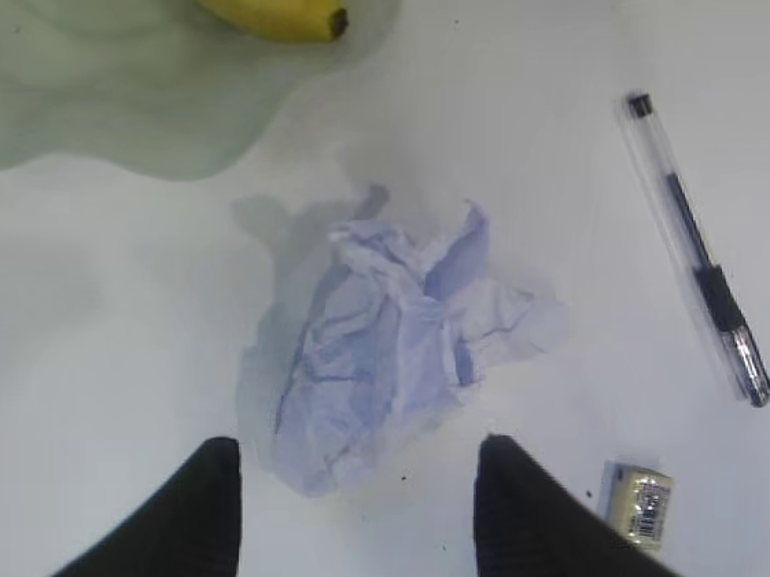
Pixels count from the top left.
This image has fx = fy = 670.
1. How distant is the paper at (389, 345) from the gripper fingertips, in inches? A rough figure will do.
approx. 4 in
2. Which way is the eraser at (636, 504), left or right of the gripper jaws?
right
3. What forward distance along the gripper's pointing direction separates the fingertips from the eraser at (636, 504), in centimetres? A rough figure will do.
approx. 14 cm
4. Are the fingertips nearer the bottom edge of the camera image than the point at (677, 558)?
no
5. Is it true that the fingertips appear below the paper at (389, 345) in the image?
yes
